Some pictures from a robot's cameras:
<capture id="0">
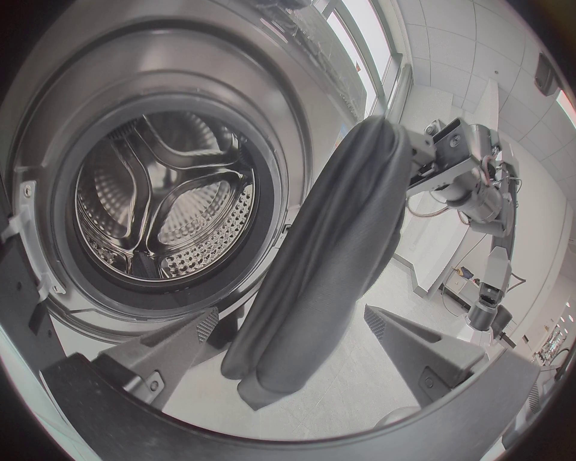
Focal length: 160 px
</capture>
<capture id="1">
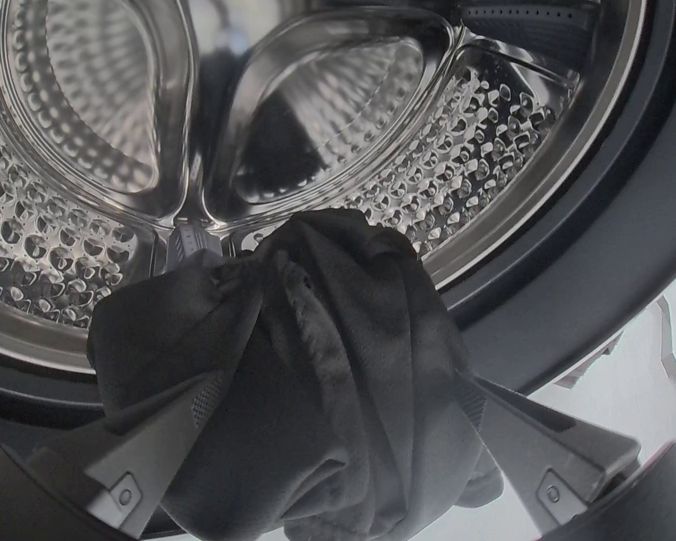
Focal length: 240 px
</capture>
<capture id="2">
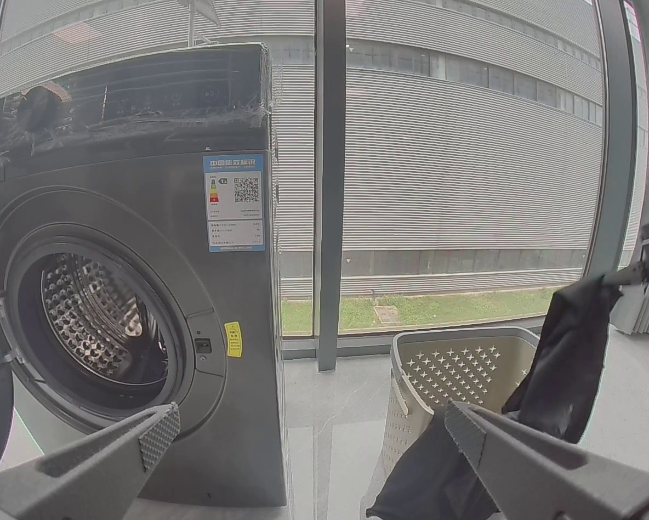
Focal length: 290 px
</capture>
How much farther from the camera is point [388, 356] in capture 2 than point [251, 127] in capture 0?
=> 95.6 centimetres
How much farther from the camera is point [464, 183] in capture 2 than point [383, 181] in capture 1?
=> 70.3 centimetres
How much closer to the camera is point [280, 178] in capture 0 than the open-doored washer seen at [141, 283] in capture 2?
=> 8.5 centimetres
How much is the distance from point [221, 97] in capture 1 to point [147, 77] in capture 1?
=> about 7.3 centimetres
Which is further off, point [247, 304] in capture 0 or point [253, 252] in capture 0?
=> point [247, 304] in capture 0
